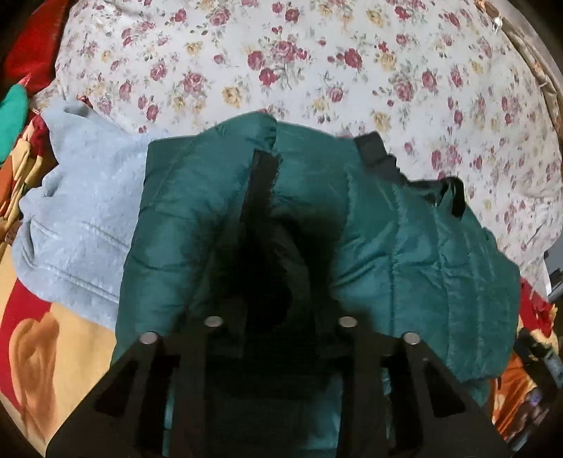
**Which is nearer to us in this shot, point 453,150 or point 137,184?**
Point 137,184 is the nearer one.

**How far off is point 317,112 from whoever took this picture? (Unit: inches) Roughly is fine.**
Somewhere near 8 in.

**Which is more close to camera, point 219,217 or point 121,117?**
Point 219,217, by the look of it.

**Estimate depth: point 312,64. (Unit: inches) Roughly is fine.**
The camera is 7 in from point 312,64.

